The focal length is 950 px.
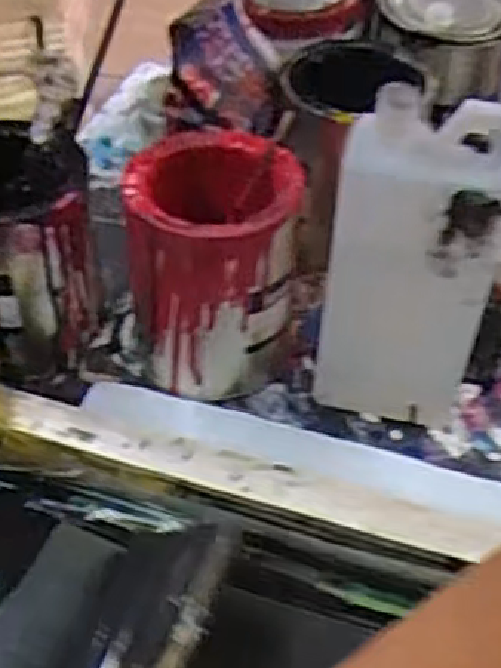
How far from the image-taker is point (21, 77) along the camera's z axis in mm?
1872

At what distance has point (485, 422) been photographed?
0.64 m

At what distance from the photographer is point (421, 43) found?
2.401 feet

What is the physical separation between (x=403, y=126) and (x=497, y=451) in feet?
0.77

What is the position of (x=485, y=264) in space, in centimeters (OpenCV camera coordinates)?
(13.3, -3.9, 53.7)

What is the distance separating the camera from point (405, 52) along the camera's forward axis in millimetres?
727

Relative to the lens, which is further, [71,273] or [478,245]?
[71,273]

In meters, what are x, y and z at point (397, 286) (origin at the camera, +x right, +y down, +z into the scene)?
(0.086, -0.027, 0.556)

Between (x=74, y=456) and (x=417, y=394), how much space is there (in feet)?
0.73

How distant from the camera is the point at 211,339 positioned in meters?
0.61

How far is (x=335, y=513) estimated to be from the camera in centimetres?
54.6

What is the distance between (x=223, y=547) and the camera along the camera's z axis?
49.7 cm

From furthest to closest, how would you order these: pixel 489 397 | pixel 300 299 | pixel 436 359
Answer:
pixel 300 299
pixel 489 397
pixel 436 359

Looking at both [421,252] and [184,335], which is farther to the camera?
[184,335]

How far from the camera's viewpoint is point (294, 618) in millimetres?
548

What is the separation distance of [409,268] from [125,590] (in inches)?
9.76

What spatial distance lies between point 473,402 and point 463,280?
141 millimetres

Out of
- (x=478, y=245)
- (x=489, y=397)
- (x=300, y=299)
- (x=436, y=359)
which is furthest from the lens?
(x=300, y=299)

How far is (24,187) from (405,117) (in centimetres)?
25.6

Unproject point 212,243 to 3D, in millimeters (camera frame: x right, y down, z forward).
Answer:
(-22, -52, 558)

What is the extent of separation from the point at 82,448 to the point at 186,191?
0.634 feet

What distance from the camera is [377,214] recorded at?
52.8 cm
